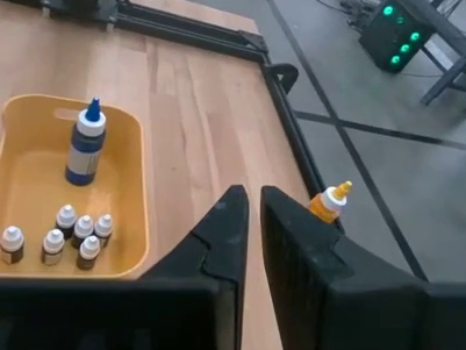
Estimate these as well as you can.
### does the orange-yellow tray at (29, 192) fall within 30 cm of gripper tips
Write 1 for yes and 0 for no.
0

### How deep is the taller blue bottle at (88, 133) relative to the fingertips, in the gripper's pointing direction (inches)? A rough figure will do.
Looks like 11 in.

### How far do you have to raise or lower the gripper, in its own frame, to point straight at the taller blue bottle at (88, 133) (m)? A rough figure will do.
It's 0.07 m down in the gripper's frame.

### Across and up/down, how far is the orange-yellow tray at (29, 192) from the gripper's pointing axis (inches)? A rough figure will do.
Move 8 in left and 5 in down.

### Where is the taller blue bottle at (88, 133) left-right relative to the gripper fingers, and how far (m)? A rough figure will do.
From here, 0.14 m left.

